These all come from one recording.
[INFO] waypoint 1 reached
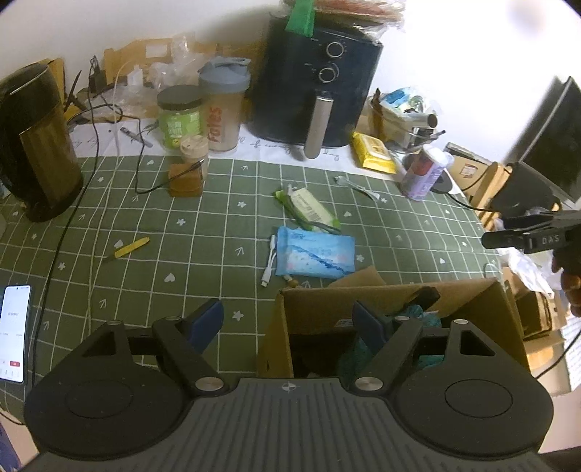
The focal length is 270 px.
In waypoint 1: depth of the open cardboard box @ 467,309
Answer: 0.280 meters
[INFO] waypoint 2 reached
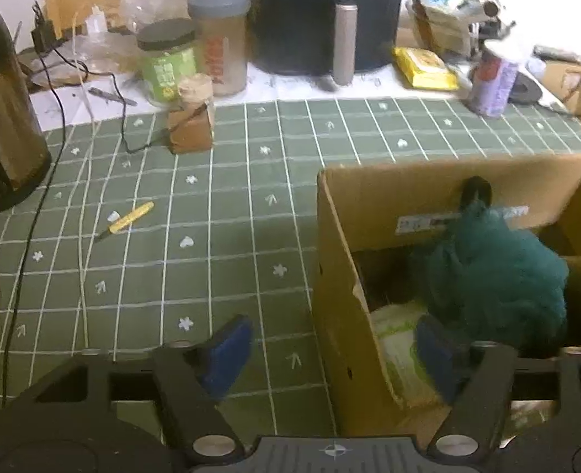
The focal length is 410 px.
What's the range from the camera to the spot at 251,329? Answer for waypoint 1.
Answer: 0.335 meters
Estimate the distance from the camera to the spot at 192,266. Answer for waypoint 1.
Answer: 0.369 meters
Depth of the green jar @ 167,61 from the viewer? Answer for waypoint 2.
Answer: 0.561 meters
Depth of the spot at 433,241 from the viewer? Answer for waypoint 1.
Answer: 0.504 meters
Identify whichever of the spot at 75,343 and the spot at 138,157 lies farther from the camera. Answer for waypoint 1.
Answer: The spot at 138,157
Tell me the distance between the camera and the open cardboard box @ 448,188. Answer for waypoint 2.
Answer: 0.293 meters
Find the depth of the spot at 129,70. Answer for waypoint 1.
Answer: 0.528 meters
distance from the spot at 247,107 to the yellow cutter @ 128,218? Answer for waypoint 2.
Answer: 0.267 meters
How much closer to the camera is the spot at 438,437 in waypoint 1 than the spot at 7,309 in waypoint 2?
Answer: 0.346 meters
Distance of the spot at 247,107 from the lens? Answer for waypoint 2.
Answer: 0.618 meters
